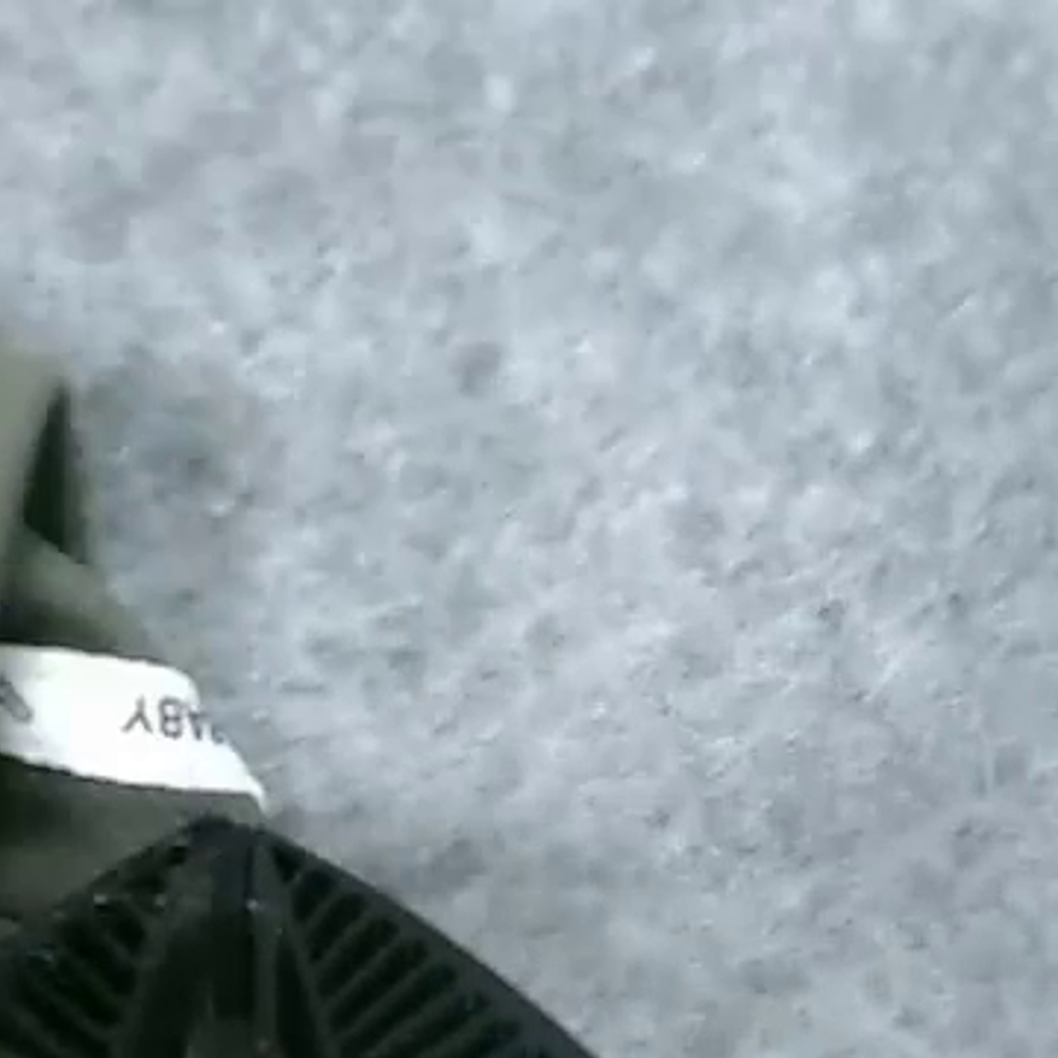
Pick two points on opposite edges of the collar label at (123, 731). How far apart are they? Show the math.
Physical span ~ 1.1 cm
Edges: (114, 781), (137, 660)
Apparent span = sqrt((137 - 114)**2 + (781 - 660)**2) = 123 px
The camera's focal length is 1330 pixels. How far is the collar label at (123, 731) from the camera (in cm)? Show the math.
Distance from the camera = focal length * physical span / apparent span = 1330 * 1.1 / 123 = 11.9 cm
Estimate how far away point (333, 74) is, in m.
0.104
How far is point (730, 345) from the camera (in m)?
0.114
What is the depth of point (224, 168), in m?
0.106
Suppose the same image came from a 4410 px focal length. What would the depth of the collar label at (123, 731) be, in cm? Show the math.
Distance from the camera = focal length * physical span / apparent span = 4410 * 1.1 / 123 = 39.4 cm
